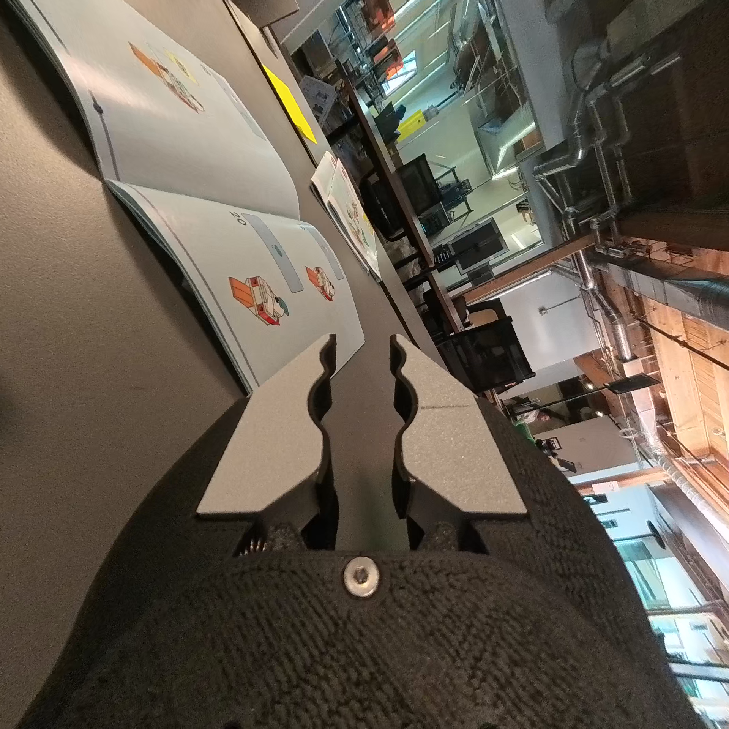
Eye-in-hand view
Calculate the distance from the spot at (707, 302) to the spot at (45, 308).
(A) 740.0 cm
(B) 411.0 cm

B

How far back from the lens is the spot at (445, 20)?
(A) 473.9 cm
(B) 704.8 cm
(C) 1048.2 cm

A

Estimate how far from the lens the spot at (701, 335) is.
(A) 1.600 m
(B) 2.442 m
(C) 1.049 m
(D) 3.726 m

D

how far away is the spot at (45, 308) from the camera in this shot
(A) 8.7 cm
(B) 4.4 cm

A

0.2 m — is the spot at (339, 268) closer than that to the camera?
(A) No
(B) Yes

A

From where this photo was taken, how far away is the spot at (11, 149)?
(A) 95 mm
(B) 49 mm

A

